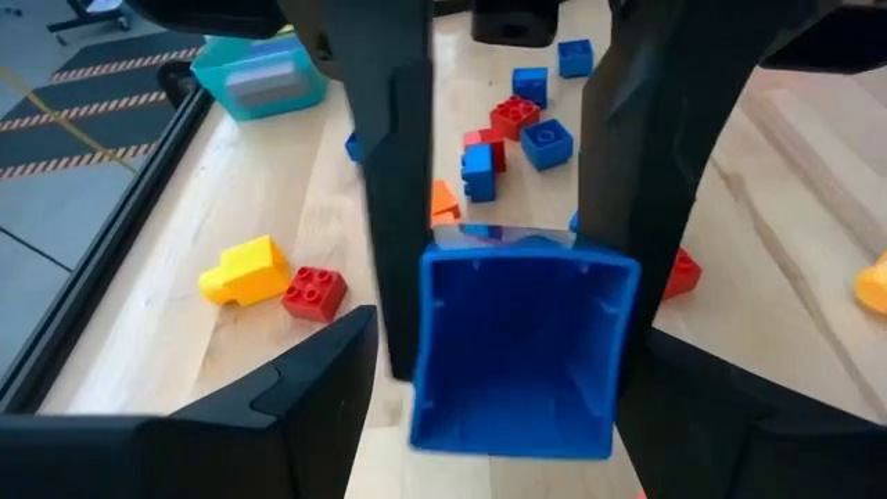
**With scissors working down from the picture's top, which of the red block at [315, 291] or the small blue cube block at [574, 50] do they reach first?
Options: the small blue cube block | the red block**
the small blue cube block

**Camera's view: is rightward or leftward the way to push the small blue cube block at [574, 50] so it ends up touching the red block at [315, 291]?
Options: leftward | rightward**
leftward

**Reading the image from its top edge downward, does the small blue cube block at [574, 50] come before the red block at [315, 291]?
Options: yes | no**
yes

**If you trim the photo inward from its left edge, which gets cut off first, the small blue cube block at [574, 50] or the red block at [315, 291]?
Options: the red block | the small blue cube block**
the red block

